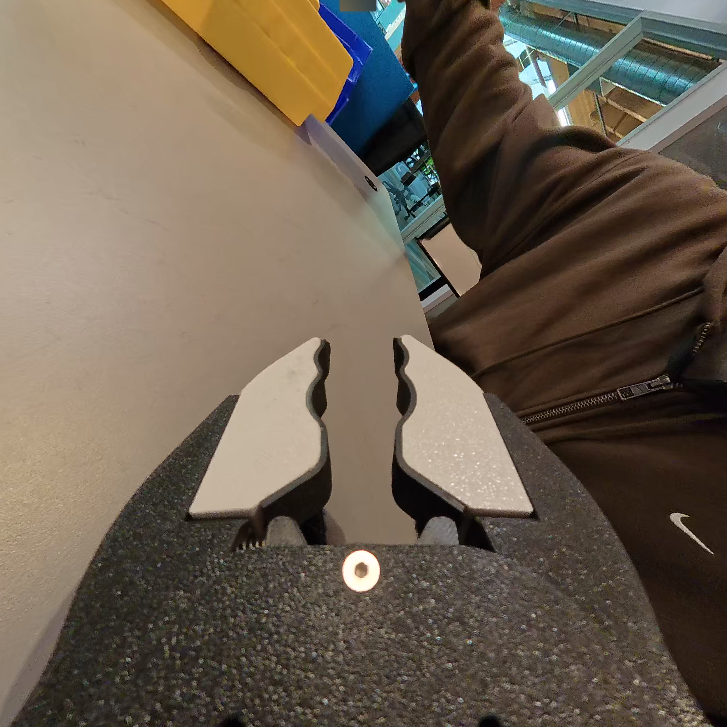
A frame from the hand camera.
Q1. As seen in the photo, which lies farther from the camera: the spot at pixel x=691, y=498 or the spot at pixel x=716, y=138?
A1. spot at pixel x=716, y=138

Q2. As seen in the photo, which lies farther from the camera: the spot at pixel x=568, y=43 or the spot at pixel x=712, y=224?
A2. spot at pixel x=568, y=43

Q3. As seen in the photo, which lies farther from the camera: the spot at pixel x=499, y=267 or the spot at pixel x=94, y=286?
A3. spot at pixel x=499, y=267

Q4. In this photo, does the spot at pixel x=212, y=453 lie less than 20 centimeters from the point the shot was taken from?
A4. Yes

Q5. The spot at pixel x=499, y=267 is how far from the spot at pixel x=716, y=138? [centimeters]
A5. 258.9

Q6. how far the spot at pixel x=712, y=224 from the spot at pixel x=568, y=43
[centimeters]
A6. 507.6

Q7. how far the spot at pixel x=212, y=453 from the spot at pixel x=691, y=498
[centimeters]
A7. 31.9

